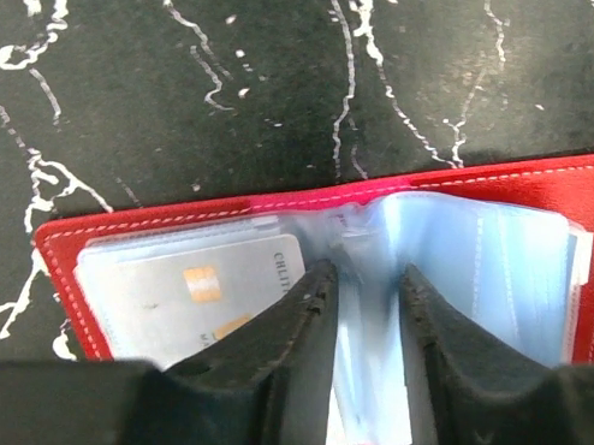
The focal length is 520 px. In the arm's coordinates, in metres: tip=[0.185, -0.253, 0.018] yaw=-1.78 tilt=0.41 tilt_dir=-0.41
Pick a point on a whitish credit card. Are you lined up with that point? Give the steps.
Whitish credit card: at (168, 300)
Where the gripper would land: (365, 273)
Error right in the image ≈ -0.054 m
Error up in the image ≈ -0.003 m
Image right, in the arm's axes = (cos(yaw), sin(yaw)) = (cos(-1.78), sin(-1.78)) = (-0.208, -0.978)
Image up, in the arm's axes = (-sin(yaw), cos(yaw)) = (0.978, -0.208)
Move = error right × image right + error up × image up = -0.054 × (-0.208, -0.978) + (-0.003) × (0.978, -0.208) = (0.008, 0.053) m
Target = tip + move = (0.185, -0.253) + (0.008, 0.053) = (0.193, -0.200) m
Length of the move = √(0.008² + 0.053²) = 0.054 m
Lined up (within 0.02 m)? 0.054 ≥ 0.02, so no
